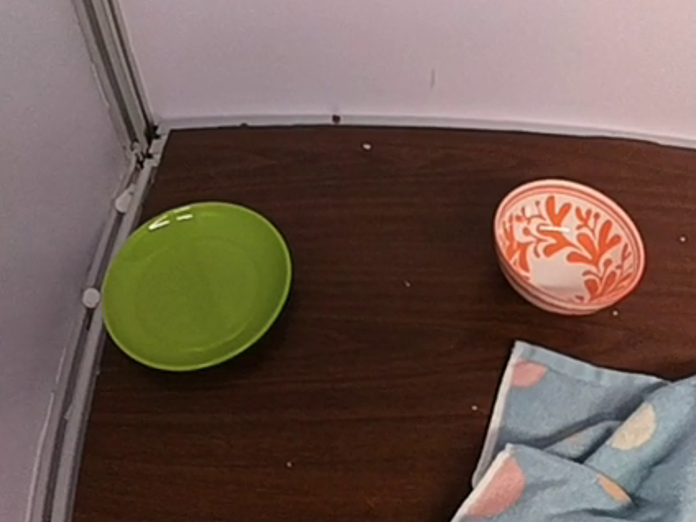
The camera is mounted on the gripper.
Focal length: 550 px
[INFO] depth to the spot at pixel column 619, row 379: 0.361 m
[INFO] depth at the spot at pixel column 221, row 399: 0.372 m
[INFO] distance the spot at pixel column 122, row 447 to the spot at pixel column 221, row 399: 0.080 m
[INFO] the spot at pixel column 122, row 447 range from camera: 0.351 m
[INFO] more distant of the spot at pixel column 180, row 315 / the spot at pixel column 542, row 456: the spot at pixel column 180, row 315
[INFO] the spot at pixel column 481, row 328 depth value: 0.397 m
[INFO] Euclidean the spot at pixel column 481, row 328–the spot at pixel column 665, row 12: 0.352 m
